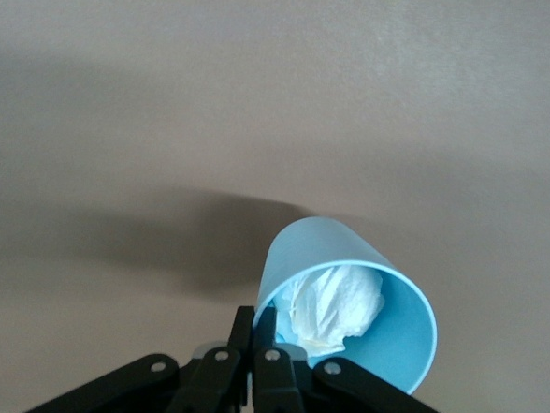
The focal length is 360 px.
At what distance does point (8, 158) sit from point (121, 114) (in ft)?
0.219

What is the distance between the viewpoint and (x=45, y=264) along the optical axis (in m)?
0.222

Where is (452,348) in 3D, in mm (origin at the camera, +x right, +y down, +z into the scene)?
(137, 110, 277)

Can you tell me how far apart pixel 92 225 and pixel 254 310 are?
122 millimetres

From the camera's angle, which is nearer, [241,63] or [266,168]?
[241,63]

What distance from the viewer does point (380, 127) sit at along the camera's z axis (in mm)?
214

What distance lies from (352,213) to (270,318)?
10.6cm

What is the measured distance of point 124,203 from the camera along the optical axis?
0.702 ft

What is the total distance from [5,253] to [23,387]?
10.5 centimetres

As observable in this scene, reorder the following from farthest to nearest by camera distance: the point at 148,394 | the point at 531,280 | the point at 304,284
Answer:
the point at 531,280, the point at 304,284, the point at 148,394

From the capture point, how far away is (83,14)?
0.178 metres

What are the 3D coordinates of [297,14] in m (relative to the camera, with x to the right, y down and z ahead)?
(0.012, -0.100, 0.188)

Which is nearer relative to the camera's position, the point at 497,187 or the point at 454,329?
the point at 497,187

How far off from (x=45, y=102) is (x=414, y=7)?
203mm

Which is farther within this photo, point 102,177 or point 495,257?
point 495,257

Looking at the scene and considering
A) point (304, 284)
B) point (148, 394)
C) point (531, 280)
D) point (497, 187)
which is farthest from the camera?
point (531, 280)

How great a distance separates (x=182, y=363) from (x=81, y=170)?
14.7cm

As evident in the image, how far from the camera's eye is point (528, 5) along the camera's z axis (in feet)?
0.648

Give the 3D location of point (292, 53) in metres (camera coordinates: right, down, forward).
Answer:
(0.009, -0.082, 0.194)

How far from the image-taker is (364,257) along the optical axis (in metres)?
0.148

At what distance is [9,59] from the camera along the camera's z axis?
0.595 ft

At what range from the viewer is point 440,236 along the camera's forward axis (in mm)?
240

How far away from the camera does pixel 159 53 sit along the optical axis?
0.615 feet
